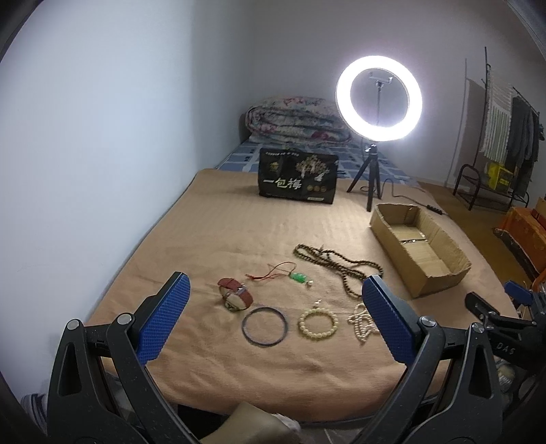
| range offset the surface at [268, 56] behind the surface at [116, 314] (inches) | 44.5 |
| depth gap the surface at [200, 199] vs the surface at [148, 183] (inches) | 5.9 |
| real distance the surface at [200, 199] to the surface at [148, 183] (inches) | 7.1 |
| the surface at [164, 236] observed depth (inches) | 18.2 |
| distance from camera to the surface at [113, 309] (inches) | 10.8 |
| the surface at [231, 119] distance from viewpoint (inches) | 43.6 |
